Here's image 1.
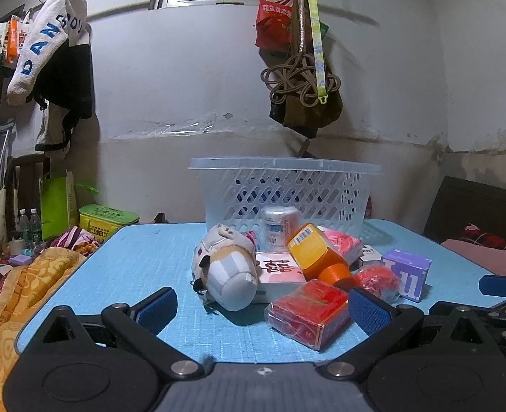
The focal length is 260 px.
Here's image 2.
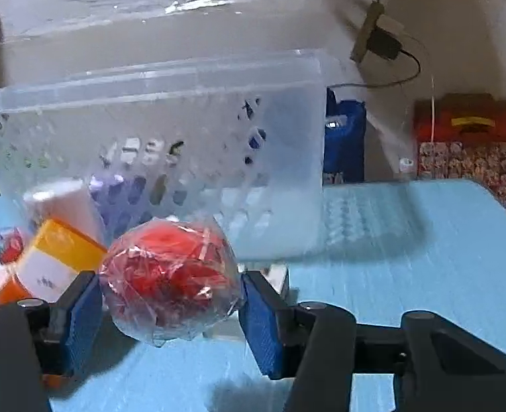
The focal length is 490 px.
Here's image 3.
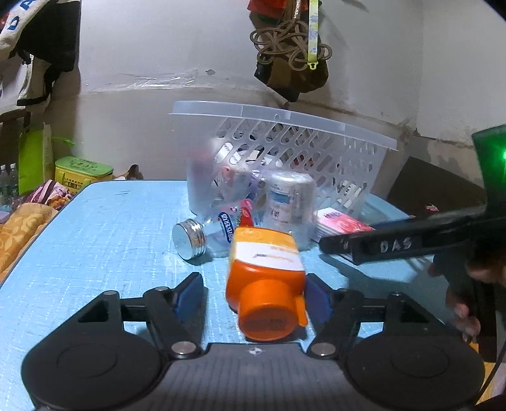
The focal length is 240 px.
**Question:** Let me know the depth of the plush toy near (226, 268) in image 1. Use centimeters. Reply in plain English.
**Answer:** Depth: 19.9cm.

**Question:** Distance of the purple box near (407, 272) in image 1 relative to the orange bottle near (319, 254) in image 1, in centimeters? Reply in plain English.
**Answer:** 9.7cm or so.

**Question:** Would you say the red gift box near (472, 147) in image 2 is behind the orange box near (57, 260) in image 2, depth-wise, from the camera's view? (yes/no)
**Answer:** yes

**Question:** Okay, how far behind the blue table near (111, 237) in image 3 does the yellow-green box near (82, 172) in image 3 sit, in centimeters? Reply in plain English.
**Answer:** Approximately 56.4cm.

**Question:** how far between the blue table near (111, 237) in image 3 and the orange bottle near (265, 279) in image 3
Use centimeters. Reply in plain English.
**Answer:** 16.7cm

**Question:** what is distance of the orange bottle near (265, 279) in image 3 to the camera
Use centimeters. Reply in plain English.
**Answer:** That's 12.4cm.

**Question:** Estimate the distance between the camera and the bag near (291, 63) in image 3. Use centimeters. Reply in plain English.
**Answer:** About 65.6cm from the camera.

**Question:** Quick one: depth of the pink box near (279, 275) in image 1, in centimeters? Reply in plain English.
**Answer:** Roughly 23.7cm.

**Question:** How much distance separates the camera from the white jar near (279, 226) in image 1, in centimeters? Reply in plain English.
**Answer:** Roughly 29.9cm from the viewpoint.

